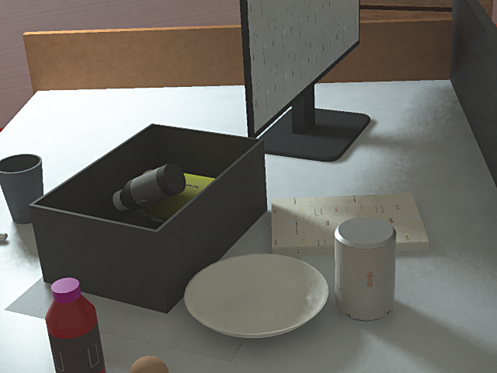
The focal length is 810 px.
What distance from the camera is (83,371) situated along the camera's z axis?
35.49 inches

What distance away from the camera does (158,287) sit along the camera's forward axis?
1023 millimetres

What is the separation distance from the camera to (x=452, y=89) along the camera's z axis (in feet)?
5.606

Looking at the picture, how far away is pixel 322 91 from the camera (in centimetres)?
174.4

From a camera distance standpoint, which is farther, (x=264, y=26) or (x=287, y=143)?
(x=287, y=143)

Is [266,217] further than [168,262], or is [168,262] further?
[266,217]

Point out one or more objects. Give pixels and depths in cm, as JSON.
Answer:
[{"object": "monitor", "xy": [291, 72], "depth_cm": 137.8}, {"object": "bottle", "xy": [74, 330], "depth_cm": 87.6}]

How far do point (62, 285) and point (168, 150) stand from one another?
0.463 meters

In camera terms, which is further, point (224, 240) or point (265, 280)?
point (224, 240)

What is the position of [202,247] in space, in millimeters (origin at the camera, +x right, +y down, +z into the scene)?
(-62, 82, 1096)

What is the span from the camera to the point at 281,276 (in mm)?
1076

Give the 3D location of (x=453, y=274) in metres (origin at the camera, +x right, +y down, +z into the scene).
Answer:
(0.273, 0.117, 1.082)

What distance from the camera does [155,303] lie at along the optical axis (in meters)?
1.038

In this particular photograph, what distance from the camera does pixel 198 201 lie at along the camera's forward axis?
1066 millimetres

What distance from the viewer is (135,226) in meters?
0.999

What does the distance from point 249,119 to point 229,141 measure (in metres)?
0.048

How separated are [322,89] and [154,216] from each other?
26.20 inches

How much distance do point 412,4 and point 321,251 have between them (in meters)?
1.488
